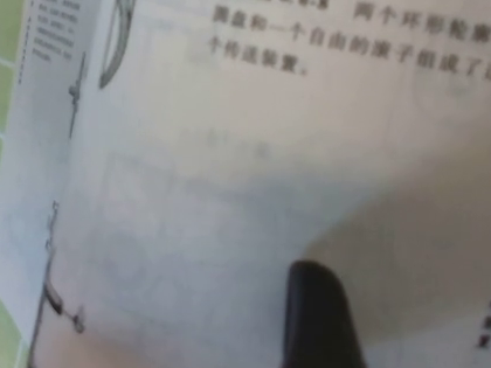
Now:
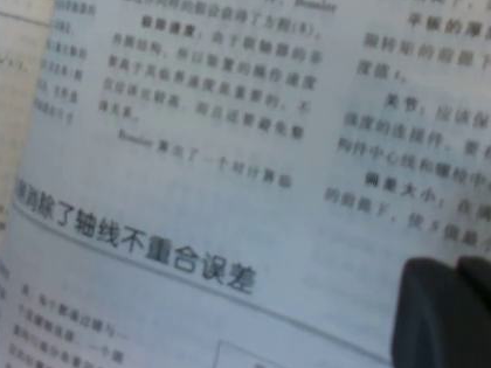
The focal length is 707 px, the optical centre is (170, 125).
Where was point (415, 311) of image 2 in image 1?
on the gripper
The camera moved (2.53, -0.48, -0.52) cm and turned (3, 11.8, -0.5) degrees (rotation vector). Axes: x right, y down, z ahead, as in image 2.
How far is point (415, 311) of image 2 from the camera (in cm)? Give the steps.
Match in image 1: it moves with the camera, so can't triangulate
Depth ≈ 10.7 cm
